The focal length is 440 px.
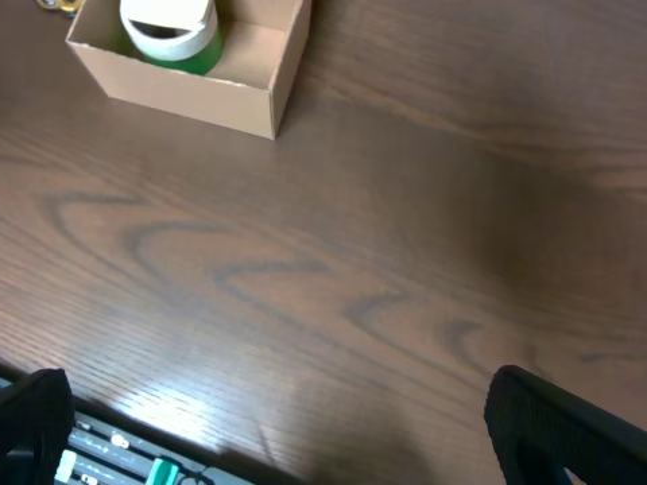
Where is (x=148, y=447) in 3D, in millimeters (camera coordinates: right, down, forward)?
(-157, 186, 378)

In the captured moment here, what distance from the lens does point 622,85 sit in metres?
0.507

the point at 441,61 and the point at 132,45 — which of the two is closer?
the point at 132,45

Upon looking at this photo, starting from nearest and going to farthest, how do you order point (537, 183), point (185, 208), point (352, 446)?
1. point (352, 446)
2. point (185, 208)
3. point (537, 183)

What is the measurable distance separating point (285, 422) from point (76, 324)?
0.226 meters

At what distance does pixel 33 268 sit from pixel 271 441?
0.293m

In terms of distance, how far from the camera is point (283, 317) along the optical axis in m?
0.427

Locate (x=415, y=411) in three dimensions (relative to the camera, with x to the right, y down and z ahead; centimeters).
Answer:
(8.5, 15.9, 42.2)

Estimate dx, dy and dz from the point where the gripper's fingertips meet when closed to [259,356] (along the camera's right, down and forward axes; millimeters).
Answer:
(-52, 75, 324)

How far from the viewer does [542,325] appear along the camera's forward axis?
448 millimetres

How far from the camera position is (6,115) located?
0.441 m

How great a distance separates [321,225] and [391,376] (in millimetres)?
161

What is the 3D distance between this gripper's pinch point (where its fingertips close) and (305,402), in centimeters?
34.0

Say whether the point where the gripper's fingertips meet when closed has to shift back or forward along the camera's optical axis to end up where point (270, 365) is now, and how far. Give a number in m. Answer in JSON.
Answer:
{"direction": "forward", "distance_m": 0.323}

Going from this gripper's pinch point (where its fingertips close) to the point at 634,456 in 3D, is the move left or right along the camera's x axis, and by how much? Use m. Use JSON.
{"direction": "right", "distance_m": 0.051}

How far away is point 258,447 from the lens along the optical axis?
1.320 ft

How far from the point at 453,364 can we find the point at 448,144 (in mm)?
224

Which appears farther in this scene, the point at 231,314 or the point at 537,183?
the point at 537,183

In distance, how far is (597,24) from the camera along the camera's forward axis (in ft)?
1.705

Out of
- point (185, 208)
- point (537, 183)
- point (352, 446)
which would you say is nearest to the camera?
point (352, 446)

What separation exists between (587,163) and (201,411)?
1.528 ft

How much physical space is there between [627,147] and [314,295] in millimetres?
366

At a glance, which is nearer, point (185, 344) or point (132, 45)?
point (185, 344)

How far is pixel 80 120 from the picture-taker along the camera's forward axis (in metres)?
0.447

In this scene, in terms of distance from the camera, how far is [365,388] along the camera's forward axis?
421mm

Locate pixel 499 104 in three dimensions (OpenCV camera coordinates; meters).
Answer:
(0.187, -0.149, 0.491)

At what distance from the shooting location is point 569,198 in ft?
1.561
